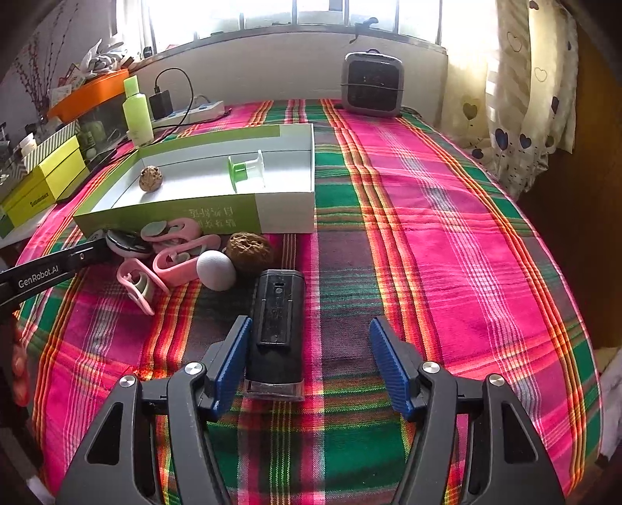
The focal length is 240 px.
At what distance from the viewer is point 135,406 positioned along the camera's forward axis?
5.0 cm

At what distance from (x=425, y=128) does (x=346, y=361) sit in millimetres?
447

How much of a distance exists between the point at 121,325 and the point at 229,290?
0.276 ft

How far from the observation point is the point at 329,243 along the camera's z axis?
16.6 cm

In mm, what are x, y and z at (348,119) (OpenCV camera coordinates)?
(69, -248, 365)

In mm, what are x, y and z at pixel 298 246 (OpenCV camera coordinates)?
(-7, -10, 164)

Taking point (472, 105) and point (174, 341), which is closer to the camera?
point (174, 341)

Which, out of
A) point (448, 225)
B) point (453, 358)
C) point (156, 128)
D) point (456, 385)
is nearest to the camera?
point (456, 385)

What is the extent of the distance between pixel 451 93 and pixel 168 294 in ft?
2.543

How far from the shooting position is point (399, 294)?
0.446 ft

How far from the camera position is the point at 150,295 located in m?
0.128

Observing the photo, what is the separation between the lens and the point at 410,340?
11.8cm

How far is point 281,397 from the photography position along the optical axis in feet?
0.305

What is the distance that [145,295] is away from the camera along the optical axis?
12.3 centimetres

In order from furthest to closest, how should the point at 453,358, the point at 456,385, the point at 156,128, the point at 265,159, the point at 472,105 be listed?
the point at 472,105 > the point at 156,128 > the point at 265,159 > the point at 453,358 > the point at 456,385

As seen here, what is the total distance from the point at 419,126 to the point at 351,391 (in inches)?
18.60

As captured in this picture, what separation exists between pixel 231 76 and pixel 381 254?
65.7 centimetres

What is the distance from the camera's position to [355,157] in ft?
0.833

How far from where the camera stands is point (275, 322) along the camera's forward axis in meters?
0.108

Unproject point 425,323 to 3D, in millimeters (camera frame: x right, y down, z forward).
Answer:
(67, 36, 124)

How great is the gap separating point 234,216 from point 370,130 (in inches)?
11.31

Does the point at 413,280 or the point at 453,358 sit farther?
the point at 413,280
